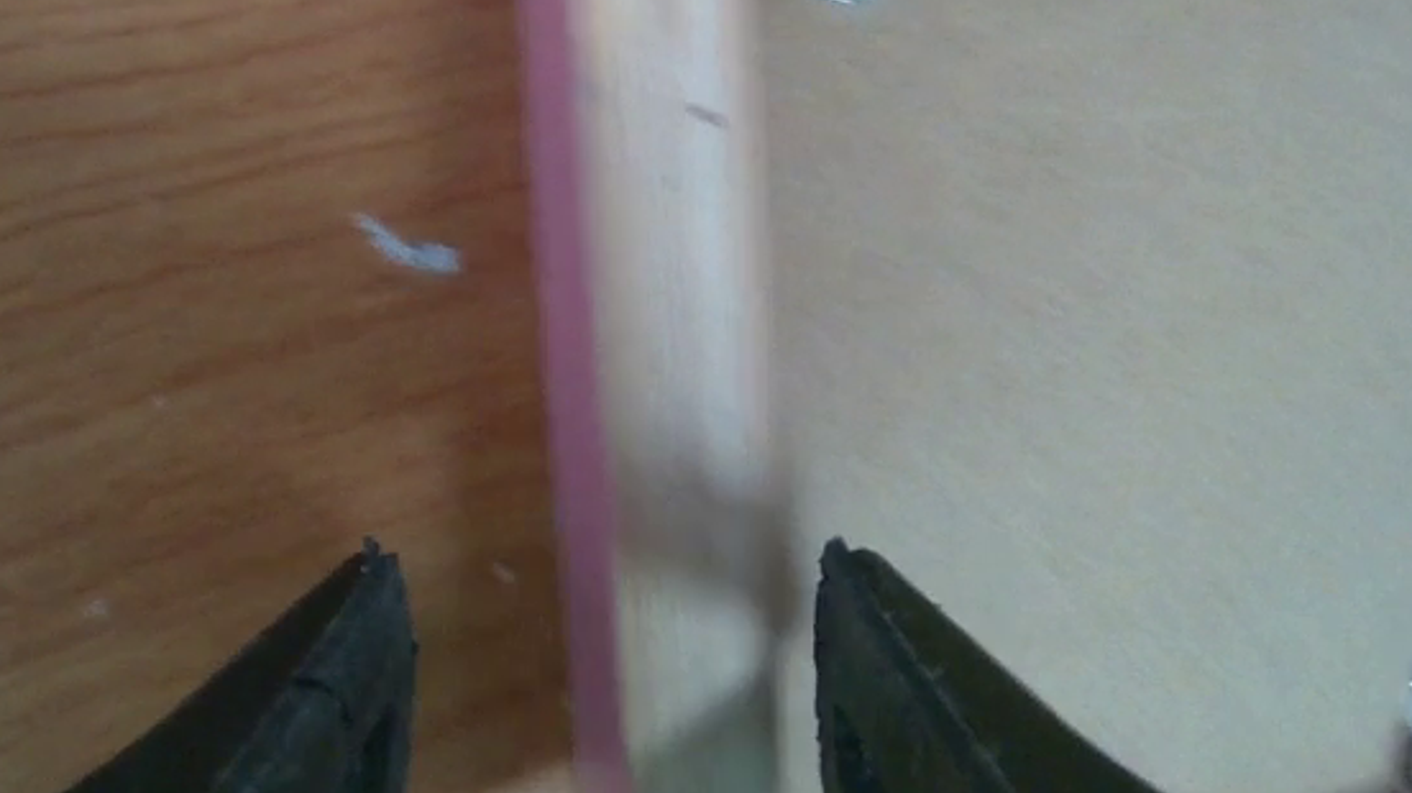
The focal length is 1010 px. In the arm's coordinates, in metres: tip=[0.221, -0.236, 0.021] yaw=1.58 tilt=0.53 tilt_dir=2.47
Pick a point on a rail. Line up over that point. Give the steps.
Rail: pixel (645, 144)
Spot straight below the gripper: (599, 601)
Offset right in the image ≈ 0.004 m
Offset up in the image ≈ 0.045 m
Image right, in the arm's axes = (cos(yaw), sin(yaw)) = (cos(1.58), sin(1.58)) = (-0.009, 1.000)
Image up, in the arm's axes = (-sin(yaw), cos(yaw)) = (-1.000, -0.009)
Move = offset right × image right + offset up × image up = 0.004 × (-0.009, 1.000) + 0.045 × (-1.000, -0.009) = (-0.045, 0.004) m
Goal = tip + move = (0.221, -0.236) + (-0.045, 0.004) = (0.176, -0.232) m
Distance to move = √((-0.045)² + 0.004²) = 0.045 m
Lined up to begin with (within 0.02 m)? 0.045 ≥ 0.02, so no
